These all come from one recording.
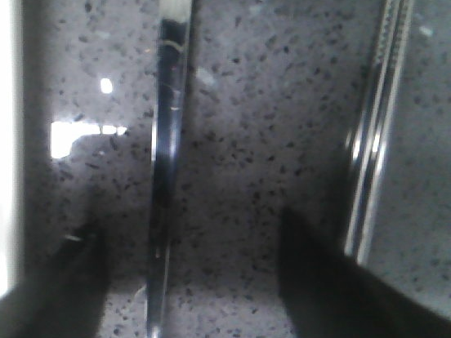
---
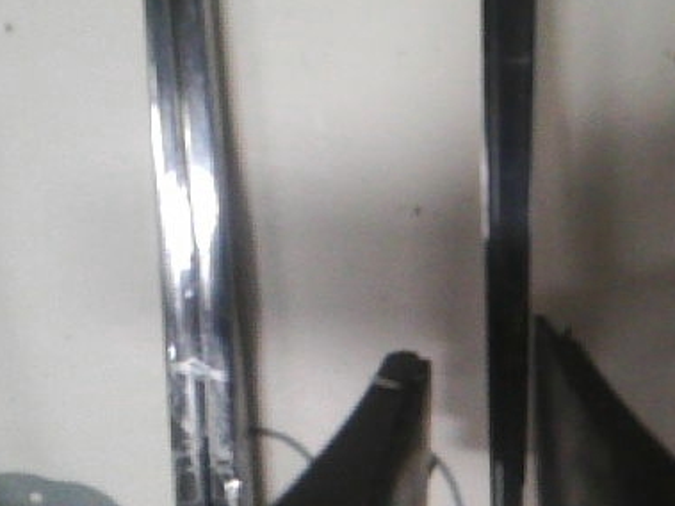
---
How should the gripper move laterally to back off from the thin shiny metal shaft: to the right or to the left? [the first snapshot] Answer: Left
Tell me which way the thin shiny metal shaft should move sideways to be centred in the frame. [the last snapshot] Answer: Right
